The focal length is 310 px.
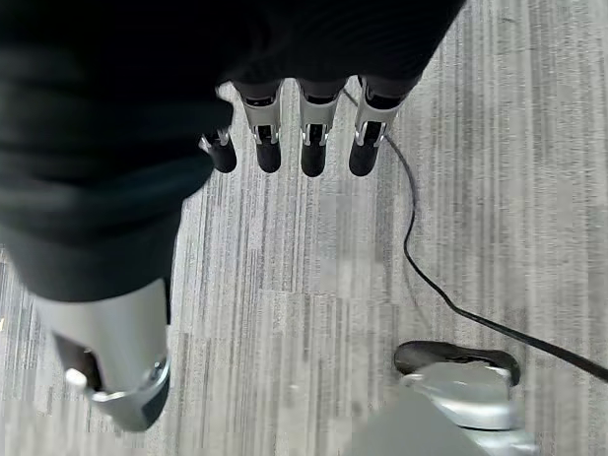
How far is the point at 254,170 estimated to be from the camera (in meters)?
0.757

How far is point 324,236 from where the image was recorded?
0.674m

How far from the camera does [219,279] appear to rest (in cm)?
76.5

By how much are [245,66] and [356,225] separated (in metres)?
0.589

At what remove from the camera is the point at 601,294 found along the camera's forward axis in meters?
0.565

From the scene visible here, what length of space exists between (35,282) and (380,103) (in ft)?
0.401

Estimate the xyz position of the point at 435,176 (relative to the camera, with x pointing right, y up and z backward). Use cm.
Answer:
(26.2, 10.2, -65.3)

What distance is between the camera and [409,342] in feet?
1.979

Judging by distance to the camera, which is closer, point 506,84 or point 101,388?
point 101,388

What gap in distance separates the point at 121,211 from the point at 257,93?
0.290 feet

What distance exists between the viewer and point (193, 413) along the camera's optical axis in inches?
29.76

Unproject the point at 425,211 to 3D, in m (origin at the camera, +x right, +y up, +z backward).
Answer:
(0.242, 0.033, -0.647)

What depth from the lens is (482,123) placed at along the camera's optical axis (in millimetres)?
645

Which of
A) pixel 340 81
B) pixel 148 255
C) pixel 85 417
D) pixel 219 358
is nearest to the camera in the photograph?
pixel 148 255

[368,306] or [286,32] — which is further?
[368,306]

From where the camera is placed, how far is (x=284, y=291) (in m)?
0.695

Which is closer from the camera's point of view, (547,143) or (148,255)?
(148,255)

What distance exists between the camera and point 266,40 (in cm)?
7.4

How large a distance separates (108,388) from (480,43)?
0.819 meters

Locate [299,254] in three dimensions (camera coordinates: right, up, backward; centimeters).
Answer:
(-1.2, -5.9, -69.2)

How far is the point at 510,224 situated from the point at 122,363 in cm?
69.1

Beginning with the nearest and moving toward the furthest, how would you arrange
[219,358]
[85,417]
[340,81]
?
1. [340,81]
2. [219,358]
3. [85,417]

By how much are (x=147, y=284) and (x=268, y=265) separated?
65.3 centimetres
